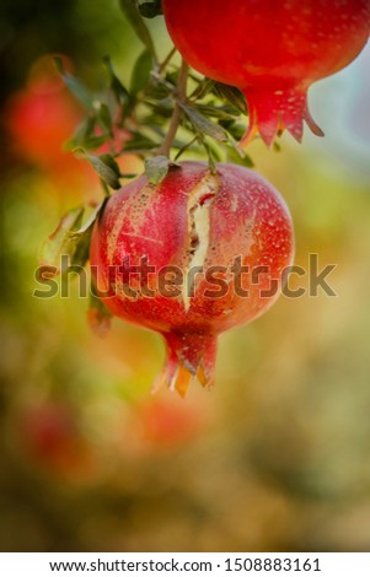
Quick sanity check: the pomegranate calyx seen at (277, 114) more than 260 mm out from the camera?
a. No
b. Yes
b
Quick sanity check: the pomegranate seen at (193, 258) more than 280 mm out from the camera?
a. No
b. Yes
b
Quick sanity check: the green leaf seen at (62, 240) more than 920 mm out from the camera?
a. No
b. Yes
a
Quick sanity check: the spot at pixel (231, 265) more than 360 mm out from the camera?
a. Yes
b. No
a
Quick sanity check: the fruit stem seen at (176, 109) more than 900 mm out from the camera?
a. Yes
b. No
b
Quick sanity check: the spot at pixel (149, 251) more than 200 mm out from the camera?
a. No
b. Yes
b
